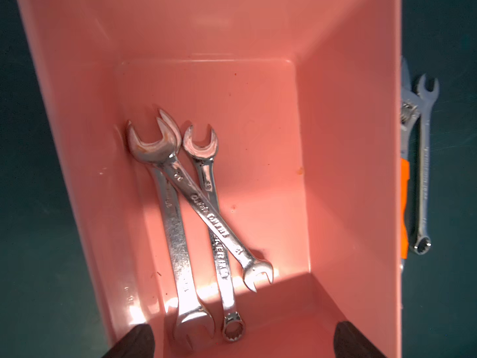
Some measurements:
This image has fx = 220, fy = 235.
Question: in my own camera frame should I move up or down so I'm pointing straight at the salmon-pink storage box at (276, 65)
Answer in a sentence.
Answer: In the gripper's camera frame, the direction toward the salmon-pink storage box is up.

Question: Is the wrench at (202, 154) inside 0.2 m of the manipulator's finger tips? Reply YES or NO.
Answer: YES.

Question: How far forward, along the gripper's axis, is the salmon-pink storage box from the tips of the jaws? Answer in a sentence.
Answer: In the pointing direction, the distance still to close between the jaws and the salmon-pink storage box is 0.138 m.

